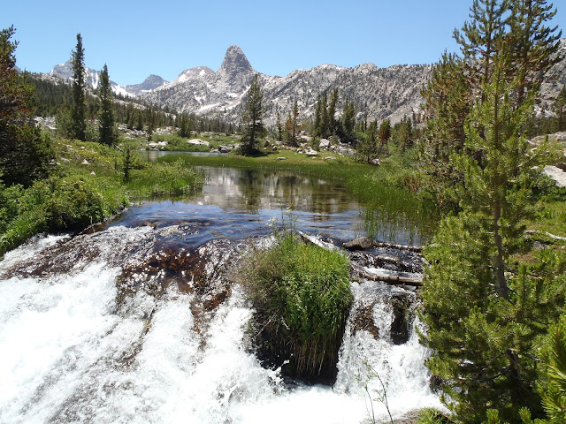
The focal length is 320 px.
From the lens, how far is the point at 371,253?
970 centimetres

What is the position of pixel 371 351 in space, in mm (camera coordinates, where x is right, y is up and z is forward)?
(1637, -2565, 5918)

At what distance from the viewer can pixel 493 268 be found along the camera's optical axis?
138 inches

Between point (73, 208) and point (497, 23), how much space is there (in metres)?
23.8

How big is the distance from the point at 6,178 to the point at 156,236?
8081 millimetres

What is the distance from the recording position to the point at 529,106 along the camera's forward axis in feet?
10.9

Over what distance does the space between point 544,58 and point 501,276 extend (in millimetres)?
21660

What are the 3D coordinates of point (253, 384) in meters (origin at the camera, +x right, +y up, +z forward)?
(-0.54, -3.13, 5.82)

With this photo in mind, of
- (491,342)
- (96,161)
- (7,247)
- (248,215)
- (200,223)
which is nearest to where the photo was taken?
(491,342)

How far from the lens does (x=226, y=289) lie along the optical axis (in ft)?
26.2

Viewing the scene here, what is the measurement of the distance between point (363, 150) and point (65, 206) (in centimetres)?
4674

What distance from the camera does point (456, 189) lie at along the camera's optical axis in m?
3.66

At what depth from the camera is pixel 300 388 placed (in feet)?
19.1

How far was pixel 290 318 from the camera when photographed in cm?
613

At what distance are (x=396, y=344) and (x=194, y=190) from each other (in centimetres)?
1961

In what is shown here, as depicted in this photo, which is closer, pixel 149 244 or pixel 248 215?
pixel 149 244

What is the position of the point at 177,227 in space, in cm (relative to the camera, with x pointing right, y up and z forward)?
(-393, -58, 1195)

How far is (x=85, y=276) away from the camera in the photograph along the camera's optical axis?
8.57 m

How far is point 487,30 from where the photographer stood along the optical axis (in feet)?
61.2

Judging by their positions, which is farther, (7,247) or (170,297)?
(7,247)

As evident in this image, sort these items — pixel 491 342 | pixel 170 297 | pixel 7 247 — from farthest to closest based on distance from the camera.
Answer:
pixel 7 247 > pixel 170 297 > pixel 491 342

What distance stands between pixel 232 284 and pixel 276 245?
1.48 metres

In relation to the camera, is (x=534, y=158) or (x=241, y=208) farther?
(x=241, y=208)
